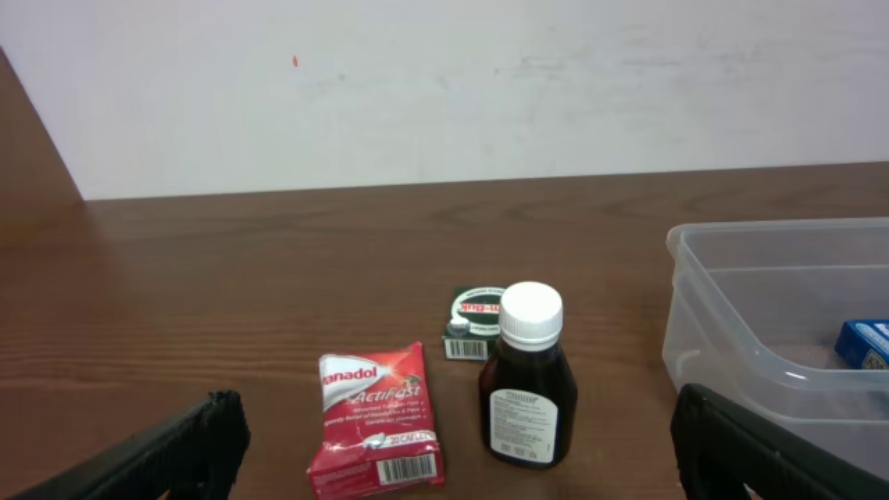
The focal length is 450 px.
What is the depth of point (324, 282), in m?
0.433
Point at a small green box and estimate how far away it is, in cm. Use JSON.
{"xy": [470, 335], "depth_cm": 32.5}
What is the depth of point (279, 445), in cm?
28.2
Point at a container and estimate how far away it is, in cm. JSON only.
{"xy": [773, 278], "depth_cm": 30.0}
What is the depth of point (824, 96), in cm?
54.9
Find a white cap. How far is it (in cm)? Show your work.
Position in the image: (529, 300)
Edges: (530, 282), (530, 350)
Size in the image = 350 - 282 = 68 px
True size ≈ 3.3 cm
Distance = focal length × true size / size in the image = 450 × 3.3 / 68 = 21.8 cm
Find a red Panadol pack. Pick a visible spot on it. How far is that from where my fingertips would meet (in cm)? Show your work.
Where the fingertips would meet: at (443, 410), depth ≈ 9.5 cm
Red Panadol pack: at (378, 456), depth ≈ 23.7 cm
Ahead = object depth - fingertip depth = 23.7 - 9.5 = 14.2 cm
Right of the fingertips ≈ -3.6 cm
Down from the fingertips ≈ 7.5 cm
Total distance = √(ahead² + right² + down²) = √(14.2² + (-3.6)² + 7.5²) = 16.5 cm
